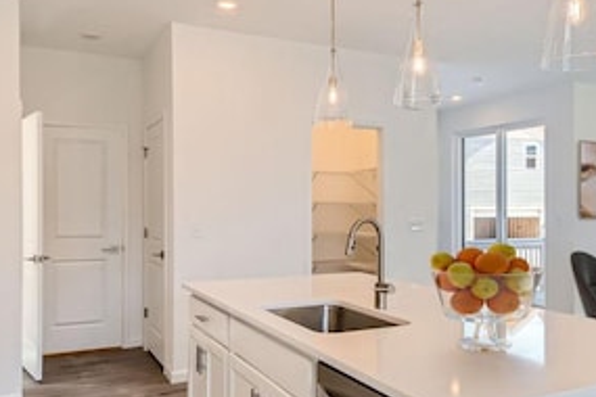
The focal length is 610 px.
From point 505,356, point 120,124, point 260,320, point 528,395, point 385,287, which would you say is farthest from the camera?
point 120,124

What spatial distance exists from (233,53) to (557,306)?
4370 mm

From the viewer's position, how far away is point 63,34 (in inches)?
202

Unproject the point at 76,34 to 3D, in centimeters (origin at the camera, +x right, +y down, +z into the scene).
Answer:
(-170, -128, 512)

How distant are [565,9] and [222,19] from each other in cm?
303

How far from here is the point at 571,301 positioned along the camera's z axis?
20.4 feet

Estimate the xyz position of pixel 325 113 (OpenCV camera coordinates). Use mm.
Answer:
(162, -446, 3271)

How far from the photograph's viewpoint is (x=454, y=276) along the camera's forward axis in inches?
63.2

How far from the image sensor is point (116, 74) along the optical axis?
5.83 meters

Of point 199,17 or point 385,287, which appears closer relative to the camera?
point 385,287

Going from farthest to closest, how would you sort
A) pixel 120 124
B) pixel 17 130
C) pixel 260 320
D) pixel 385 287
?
1. pixel 120 124
2. pixel 17 130
3. pixel 385 287
4. pixel 260 320

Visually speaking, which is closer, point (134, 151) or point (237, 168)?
point (237, 168)

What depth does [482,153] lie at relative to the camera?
8103mm

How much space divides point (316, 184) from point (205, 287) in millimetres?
3491

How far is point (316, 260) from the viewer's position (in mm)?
6383

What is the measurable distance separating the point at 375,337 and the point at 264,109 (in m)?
3.30

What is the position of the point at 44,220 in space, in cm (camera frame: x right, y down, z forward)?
(-212, 20, 557)

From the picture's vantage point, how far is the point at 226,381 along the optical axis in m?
2.66

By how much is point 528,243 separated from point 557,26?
6038mm

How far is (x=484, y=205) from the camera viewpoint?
26.3ft

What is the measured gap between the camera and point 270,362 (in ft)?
7.05

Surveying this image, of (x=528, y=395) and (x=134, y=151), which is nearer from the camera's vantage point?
(x=528, y=395)

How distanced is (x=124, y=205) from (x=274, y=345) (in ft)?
13.2
